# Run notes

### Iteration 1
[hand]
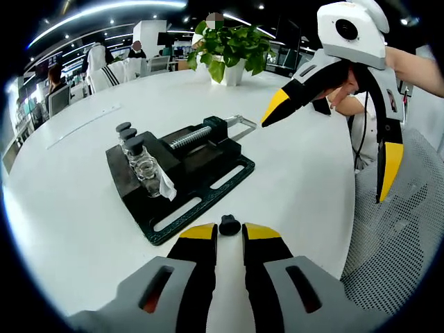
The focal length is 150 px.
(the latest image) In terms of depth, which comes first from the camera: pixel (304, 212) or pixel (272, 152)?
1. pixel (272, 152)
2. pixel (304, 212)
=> 2
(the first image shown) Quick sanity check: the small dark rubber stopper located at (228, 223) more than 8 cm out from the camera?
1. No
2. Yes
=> 2

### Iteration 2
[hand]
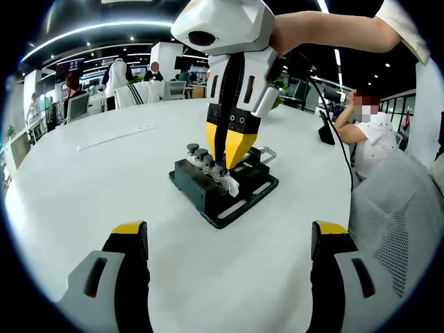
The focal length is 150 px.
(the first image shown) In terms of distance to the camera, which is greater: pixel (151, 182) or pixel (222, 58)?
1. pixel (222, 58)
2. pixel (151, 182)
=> 1
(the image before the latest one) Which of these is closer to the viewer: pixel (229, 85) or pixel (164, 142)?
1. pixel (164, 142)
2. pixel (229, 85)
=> 1
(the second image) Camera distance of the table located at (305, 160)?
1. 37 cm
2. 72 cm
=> 1
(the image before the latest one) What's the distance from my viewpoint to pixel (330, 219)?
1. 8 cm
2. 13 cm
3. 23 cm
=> 2
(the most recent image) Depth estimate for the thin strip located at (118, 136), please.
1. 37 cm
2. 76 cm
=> 1
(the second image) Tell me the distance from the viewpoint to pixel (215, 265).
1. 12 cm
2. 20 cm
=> 1
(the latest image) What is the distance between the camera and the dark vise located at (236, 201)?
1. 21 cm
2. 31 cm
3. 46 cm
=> 1
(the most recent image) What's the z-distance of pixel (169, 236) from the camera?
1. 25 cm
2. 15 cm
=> 2
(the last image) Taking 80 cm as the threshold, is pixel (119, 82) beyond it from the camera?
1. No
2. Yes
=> 2
